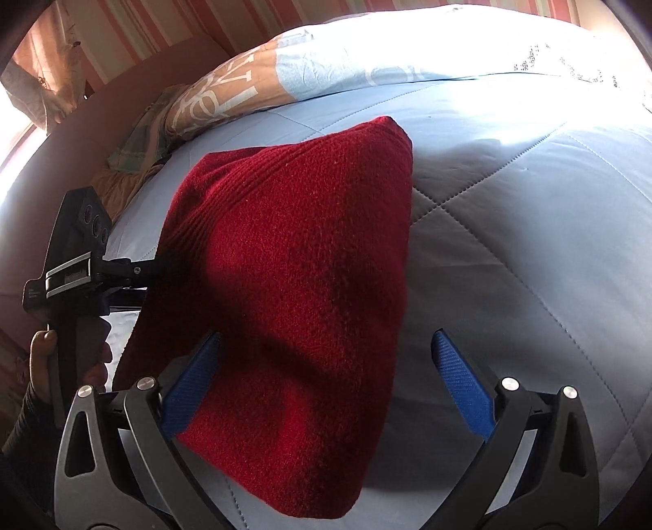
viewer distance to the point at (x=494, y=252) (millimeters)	156
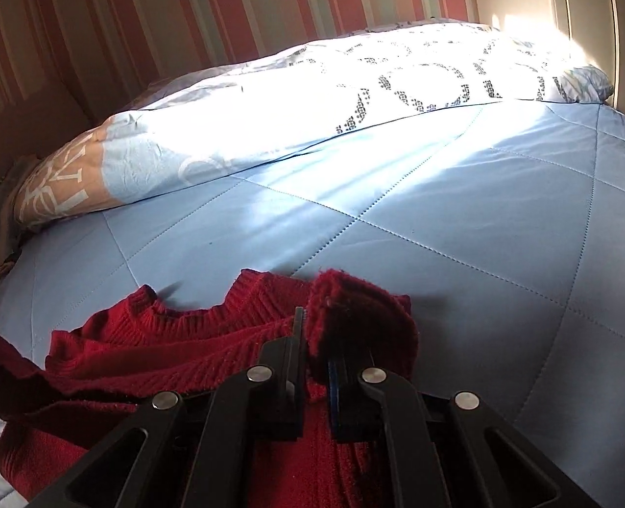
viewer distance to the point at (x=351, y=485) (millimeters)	144
